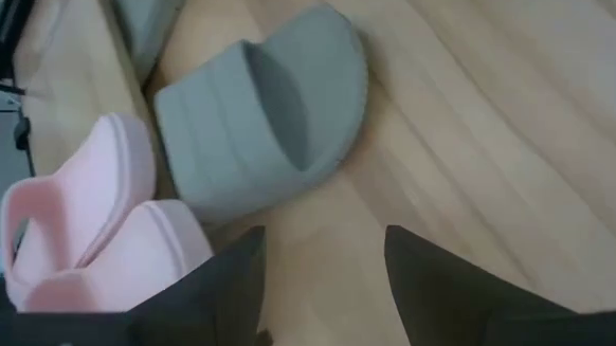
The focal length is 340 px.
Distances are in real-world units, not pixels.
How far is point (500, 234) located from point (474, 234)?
1.2cm

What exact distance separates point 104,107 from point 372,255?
0.273 metres

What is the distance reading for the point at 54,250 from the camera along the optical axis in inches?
10.70

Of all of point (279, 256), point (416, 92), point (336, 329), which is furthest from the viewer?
point (279, 256)

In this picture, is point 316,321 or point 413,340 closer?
point 413,340

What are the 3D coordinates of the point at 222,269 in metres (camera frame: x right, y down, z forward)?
(-0.018, 0.021, 0.073)

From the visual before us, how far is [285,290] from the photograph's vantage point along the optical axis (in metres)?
0.244

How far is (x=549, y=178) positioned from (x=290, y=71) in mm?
153

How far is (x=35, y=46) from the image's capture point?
0.547 m

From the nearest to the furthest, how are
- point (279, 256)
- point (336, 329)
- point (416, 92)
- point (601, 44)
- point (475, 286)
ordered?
point (475, 286) → point (601, 44) → point (416, 92) → point (336, 329) → point (279, 256)

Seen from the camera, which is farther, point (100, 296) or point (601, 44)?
point (100, 296)

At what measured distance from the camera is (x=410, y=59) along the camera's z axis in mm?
203

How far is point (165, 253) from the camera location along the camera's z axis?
0.187 metres

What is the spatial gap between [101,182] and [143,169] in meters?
0.042

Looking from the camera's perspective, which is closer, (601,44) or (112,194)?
(601,44)

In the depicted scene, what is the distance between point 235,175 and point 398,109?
0.341ft

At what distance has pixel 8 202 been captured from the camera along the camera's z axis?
271mm

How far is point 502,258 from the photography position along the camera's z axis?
173mm

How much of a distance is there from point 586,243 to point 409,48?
5.26 inches

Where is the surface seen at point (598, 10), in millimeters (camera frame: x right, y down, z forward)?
(130, -73, 157)

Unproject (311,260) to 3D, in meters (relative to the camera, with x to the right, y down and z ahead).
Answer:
(0.002, 0.060, 0.233)

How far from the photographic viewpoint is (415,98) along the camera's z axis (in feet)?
0.658

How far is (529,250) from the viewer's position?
0.167 m
